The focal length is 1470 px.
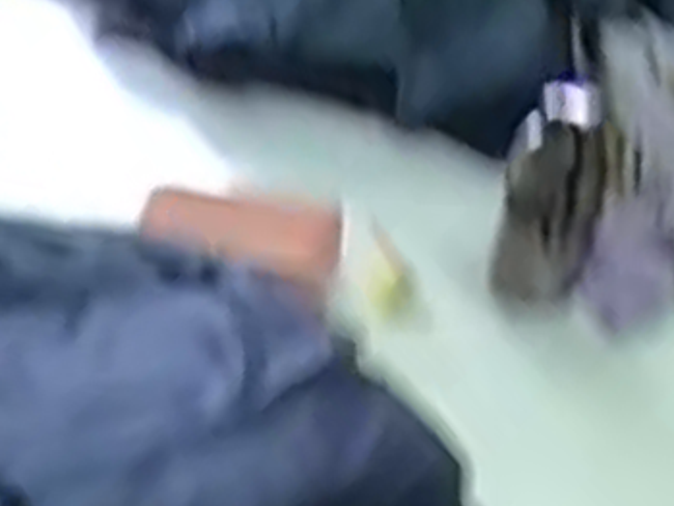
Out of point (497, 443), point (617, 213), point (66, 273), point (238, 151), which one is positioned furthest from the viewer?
point (238, 151)

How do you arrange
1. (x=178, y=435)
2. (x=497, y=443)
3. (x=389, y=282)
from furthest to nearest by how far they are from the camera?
(x=389, y=282) → (x=497, y=443) → (x=178, y=435)

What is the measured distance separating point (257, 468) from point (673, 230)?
64.5cm

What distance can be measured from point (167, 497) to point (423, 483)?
0.162 meters

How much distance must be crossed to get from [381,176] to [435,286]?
0.875ft

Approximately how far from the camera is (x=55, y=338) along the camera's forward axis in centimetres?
88.4

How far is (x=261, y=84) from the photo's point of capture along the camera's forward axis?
155.0 centimetres

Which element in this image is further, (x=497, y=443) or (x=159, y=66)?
(x=159, y=66)

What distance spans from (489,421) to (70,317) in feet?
1.118

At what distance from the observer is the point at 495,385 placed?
3.722ft

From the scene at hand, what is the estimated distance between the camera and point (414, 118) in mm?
1516

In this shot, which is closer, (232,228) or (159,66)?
(232,228)

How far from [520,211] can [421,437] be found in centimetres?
37.1

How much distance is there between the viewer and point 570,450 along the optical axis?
3.526 feet

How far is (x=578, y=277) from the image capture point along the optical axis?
1.237m

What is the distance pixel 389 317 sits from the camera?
3.844 ft

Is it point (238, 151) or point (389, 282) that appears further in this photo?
point (238, 151)

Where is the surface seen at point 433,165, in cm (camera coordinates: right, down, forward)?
(9.4, -8.7, 148.3)

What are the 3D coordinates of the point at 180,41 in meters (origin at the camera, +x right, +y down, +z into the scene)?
(-0.165, -0.225, 1.550)

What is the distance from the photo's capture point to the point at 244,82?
155.3 cm

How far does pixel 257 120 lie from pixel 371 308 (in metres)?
0.463

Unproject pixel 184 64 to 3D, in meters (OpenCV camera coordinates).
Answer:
(-0.163, -0.202, 1.568)

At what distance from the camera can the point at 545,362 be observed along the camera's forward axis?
1164 millimetres
